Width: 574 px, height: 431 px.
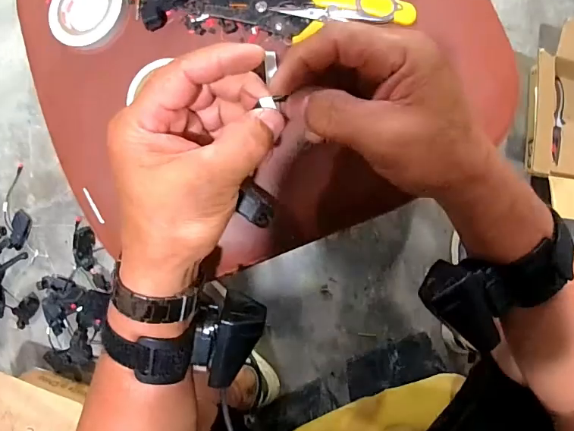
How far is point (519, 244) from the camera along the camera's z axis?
250mm

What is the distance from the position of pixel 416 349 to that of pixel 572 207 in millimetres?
354

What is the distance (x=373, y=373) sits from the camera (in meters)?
0.738

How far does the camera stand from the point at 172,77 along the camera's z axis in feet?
0.724

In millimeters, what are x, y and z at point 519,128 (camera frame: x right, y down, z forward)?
(424, -148, 760)

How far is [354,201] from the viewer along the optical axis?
13.51 inches

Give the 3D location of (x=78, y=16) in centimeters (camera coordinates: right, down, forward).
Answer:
(-17.6, -16.7, 34.2)

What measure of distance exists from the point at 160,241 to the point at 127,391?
117mm

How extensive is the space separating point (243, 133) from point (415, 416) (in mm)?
461

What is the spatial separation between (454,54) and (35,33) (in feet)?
1.182

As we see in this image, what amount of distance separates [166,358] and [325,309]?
57.0 centimetres

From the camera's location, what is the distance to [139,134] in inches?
8.78

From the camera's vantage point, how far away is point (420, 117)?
0.220 metres

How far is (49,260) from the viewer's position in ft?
2.783

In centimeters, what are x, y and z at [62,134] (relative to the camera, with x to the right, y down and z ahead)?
(-19.3, -6.7, 36.4)

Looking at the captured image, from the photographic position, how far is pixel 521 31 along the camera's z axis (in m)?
0.751

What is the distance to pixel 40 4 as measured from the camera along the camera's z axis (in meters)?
0.349
